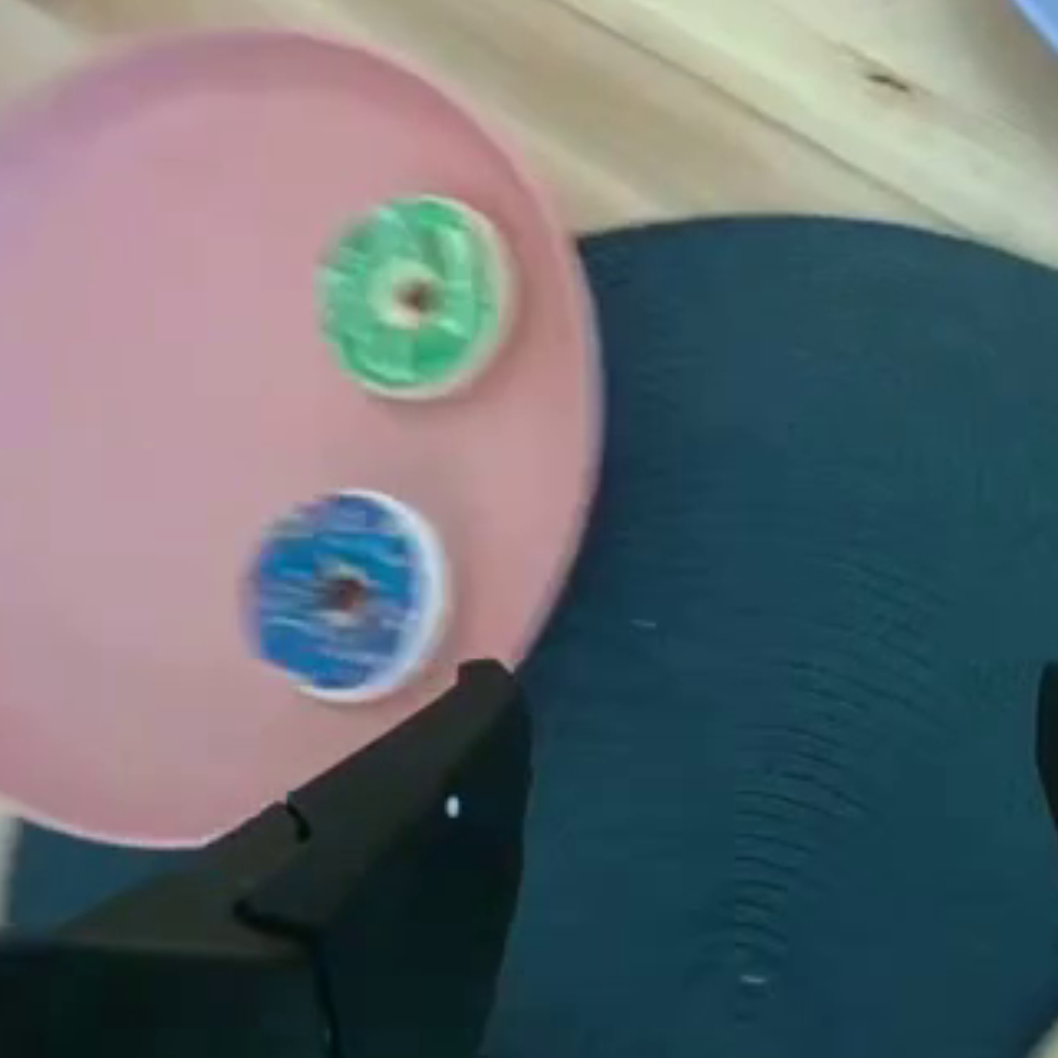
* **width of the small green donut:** 48 mm
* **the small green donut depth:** 257 mm
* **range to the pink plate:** 280 mm
